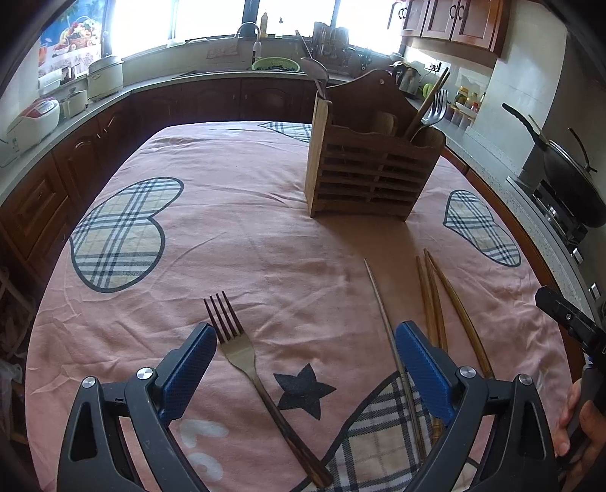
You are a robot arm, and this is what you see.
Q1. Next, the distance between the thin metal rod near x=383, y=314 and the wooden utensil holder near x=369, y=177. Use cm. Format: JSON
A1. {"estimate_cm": 14.7}

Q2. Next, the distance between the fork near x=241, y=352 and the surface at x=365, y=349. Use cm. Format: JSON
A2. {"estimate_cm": 10.0}

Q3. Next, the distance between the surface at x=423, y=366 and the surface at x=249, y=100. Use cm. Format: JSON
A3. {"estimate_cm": 139.5}

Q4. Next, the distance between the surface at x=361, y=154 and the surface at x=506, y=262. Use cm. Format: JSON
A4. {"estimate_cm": 30.4}

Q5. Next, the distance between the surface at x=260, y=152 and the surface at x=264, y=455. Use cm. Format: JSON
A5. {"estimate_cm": 41.1}

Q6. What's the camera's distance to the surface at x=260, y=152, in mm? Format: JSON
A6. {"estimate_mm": 369}

